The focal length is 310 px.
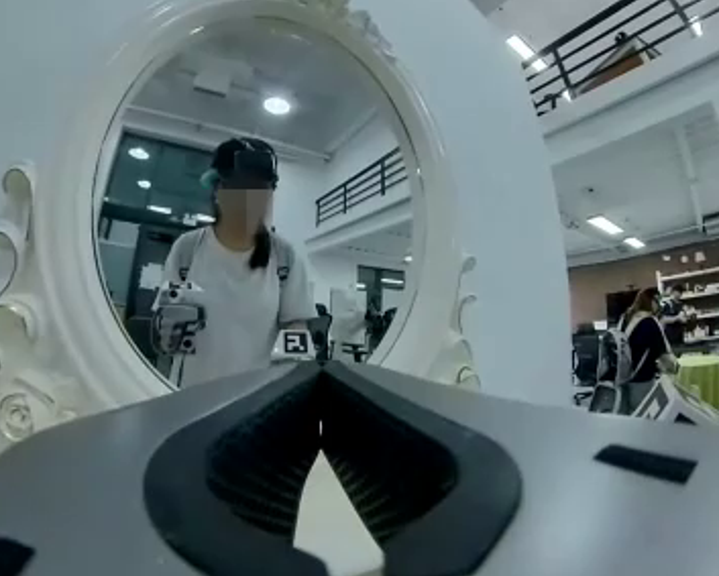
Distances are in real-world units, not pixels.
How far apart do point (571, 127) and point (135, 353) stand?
3291mm

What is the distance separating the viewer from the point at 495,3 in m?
2.849

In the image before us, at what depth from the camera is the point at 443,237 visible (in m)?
0.473

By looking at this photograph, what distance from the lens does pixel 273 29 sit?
1.161 ft

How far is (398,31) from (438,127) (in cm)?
23.6

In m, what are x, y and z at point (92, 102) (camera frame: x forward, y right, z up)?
(0.204, -0.274, 0.176)

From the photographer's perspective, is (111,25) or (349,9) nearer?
(111,25)

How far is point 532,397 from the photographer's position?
0.681 meters

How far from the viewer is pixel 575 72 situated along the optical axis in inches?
91.50

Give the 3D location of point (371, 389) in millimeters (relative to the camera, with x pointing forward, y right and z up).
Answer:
(97, 4, -32)

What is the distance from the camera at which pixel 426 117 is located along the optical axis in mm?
457

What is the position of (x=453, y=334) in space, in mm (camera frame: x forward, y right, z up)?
(467, 139, -72)

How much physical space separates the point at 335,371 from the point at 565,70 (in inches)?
147.26

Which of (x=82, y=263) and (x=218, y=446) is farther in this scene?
(x=82, y=263)

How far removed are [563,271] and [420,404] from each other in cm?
98.5

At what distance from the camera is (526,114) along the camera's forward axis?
0.848 m

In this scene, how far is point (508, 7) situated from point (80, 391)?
202.17 inches

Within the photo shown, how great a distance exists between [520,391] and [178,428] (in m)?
0.712

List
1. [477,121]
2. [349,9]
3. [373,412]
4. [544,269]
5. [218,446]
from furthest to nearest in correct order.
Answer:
[544,269] > [477,121] > [349,9] > [373,412] > [218,446]

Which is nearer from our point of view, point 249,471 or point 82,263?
point 249,471

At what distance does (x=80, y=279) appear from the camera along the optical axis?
211 mm

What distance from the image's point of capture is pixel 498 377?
0.572 m

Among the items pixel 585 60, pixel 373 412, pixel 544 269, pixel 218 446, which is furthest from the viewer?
pixel 585 60
